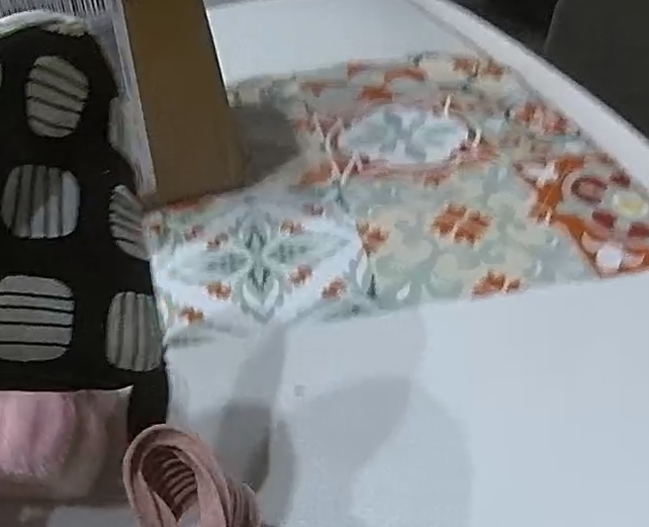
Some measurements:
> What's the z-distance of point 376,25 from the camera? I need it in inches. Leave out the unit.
21.9
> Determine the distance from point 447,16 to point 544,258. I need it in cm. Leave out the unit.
38.7
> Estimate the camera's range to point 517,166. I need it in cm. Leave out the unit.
31.6
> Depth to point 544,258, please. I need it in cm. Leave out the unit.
25.1
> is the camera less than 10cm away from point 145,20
No.
